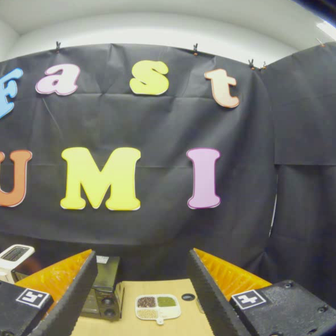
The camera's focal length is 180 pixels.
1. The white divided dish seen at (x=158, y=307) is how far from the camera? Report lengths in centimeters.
45.5 cm.
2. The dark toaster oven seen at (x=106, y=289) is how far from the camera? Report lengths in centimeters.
35.7 cm.
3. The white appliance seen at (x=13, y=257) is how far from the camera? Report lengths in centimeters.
42.8 cm.
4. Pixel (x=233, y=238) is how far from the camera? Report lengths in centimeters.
80.0 cm.
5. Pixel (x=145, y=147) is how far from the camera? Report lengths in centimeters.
79.6 cm.
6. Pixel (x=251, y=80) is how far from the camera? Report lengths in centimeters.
87.2 cm.
